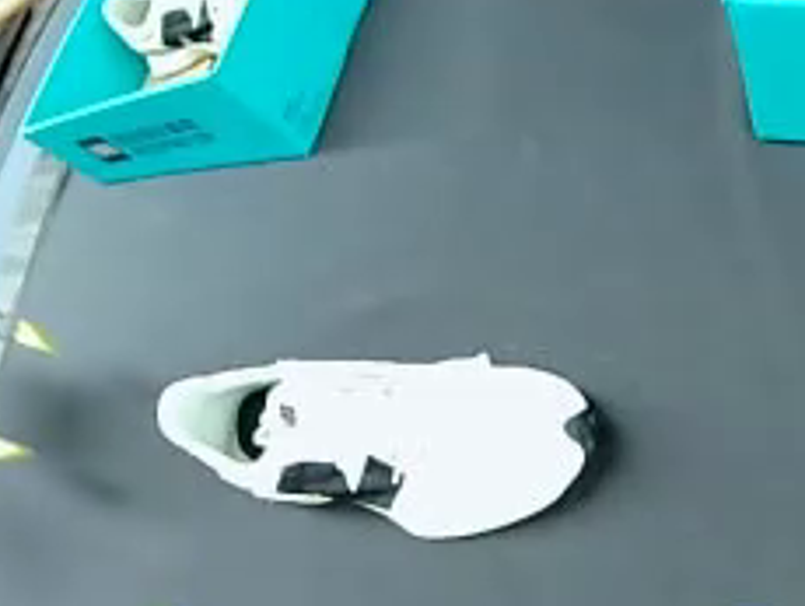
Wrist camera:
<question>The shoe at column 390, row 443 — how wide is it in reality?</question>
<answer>10.5 cm</answer>
